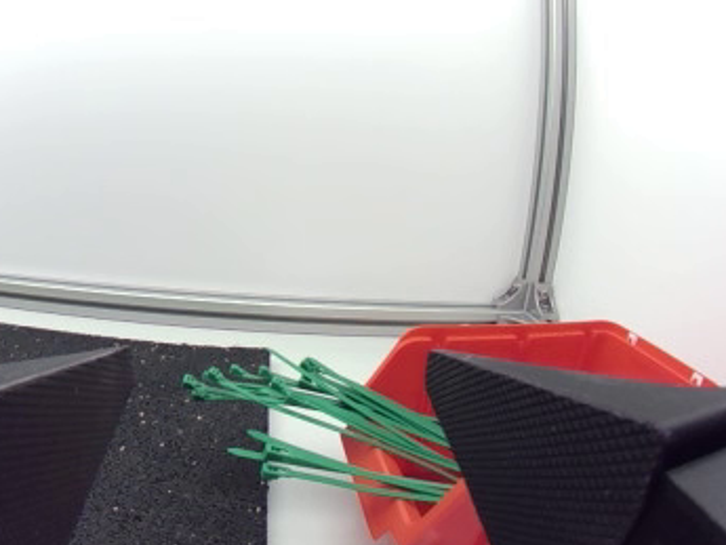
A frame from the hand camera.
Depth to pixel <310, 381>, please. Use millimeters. roughly 314 millimeters
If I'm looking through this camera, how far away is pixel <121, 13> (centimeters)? roughly 50.0 centimeters
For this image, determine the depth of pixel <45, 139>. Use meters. roughly 0.524 meters
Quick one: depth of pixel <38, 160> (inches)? roughly 20.9 inches
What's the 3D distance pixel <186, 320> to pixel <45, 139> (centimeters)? roughly 31.8 centimeters
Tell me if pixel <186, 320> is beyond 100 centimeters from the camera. no
